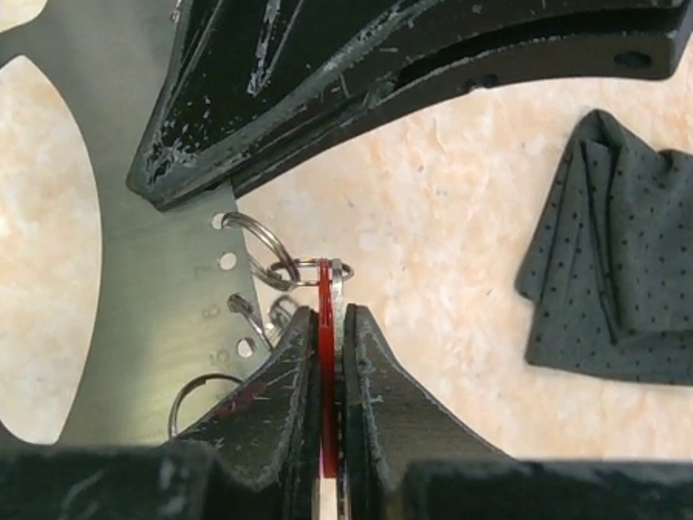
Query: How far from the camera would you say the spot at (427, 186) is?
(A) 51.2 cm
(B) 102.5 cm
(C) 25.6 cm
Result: A
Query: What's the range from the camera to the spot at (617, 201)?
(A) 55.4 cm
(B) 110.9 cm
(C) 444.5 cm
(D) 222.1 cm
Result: A
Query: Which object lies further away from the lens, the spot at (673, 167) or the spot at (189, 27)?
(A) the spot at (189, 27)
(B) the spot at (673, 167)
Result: B
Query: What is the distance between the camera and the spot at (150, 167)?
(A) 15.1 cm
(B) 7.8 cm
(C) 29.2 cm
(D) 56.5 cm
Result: A
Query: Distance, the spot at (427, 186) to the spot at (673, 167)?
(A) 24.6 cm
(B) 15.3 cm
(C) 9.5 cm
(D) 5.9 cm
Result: A
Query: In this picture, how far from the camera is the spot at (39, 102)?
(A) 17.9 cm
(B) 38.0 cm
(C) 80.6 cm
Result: B
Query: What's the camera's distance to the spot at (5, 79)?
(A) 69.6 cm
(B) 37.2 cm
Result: B
